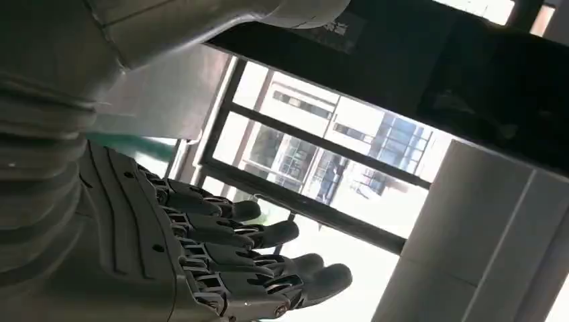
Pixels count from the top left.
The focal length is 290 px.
camera depth of pixel (427, 300) = 2.51 meters
pixel (178, 135)-pixel (215, 144) closer to camera = pixel (178, 135)
distant one of pixel (202, 177), pixel (447, 250) = pixel (202, 177)
pixel (355, 204) z distance from camera = 2.92 meters
Euclidean pixel (202, 177)–pixel (427, 300) = 2.39 meters
pixel (551, 235) distance from viewpoint = 2.24 meters
measured distance pixel (215, 144) to pixel (178, 135) = 2.28 meters
point-to-point distance pixel (355, 204)–pixel (551, 235) = 1.53 meters
